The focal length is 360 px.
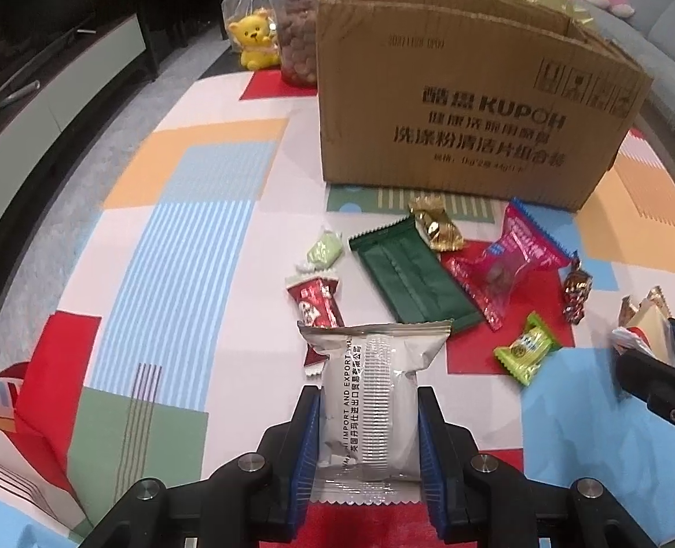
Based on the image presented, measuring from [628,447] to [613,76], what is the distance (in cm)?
24.9

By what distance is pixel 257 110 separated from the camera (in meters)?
0.37

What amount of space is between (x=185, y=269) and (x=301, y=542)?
0.20 metres

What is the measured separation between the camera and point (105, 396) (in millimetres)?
199

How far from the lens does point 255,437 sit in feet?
0.61

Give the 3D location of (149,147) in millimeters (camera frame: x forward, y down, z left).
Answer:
(351, -148, 217)

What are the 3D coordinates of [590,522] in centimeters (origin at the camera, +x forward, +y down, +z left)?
(4.5, 5.0, -5.1)

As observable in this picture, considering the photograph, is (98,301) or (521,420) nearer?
(521,420)

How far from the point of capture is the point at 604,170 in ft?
0.72

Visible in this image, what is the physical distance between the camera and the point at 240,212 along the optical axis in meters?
0.28

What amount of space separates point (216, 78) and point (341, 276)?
15.03 inches

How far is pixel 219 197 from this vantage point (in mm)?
292

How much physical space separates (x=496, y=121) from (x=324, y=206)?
0.14 m

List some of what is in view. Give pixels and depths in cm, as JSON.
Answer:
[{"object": "silver snack packet", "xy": [371, 394], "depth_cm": 9.8}, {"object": "jar", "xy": [299, 38], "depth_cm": 34.0}, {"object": "lime candy", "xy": [528, 348], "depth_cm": 19.2}, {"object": "red packet", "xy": [316, 307], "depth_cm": 20.8}, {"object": "green packet", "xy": [412, 272], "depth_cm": 22.9}, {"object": "pink packet", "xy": [510, 267], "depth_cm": 20.6}]

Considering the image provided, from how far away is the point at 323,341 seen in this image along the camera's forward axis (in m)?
0.12

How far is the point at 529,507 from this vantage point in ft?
0.18

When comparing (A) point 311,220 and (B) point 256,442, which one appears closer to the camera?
(B) point 256,442

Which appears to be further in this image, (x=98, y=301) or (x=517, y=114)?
(x=98, y=301)
